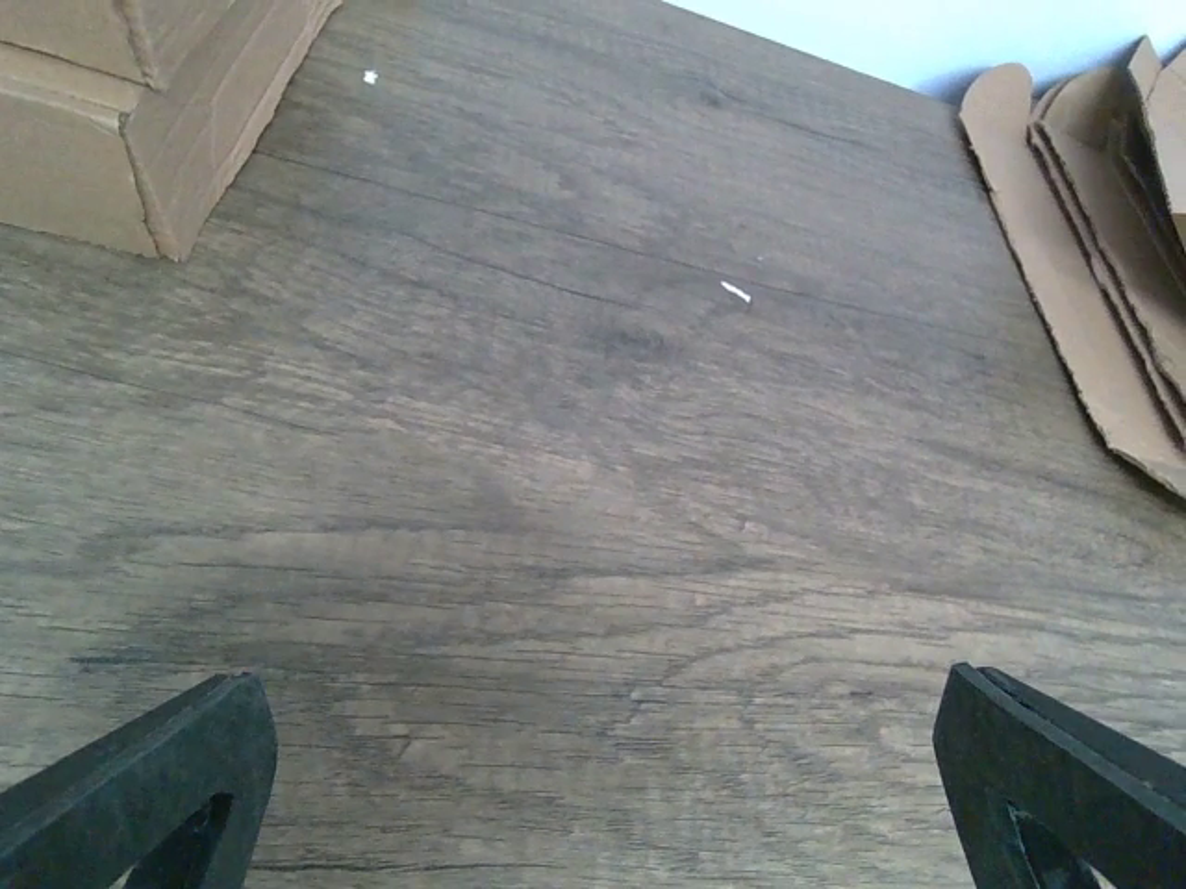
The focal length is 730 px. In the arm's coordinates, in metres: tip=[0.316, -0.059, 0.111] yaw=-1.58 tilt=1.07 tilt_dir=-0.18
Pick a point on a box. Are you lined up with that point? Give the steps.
Box: pixel (121, 165)
Spot straight below the gripper: (480, 823)
Offset right in the image ≈ -0.120 m
Offset up in the image ≈ 0.154 m
Image right, in the arm's axes = (cos(yaw), sin(yaw)) = (cos(-1.58), sin(-1.58)) = (-0.009, -1.000)
Image up, in the arm's axes = (-sin(yaw), cos(yaw)) = (1.000, -0.009)
Move = offset right × image right + offset up × image up = -0.120 × (-0.009, -1.000) + 0.154 × (1.000, -0.009) = (0.155, 0.119) m
Target = tip + move = (0.316, -0.059) + (0.155, 0.119) = (0.471, 0.060) m
Distance to move = √(0.155² + 0.119²) = 0.195 m
Lined up (within 0.02 m)? 0.195 ≥ 0.02, so no
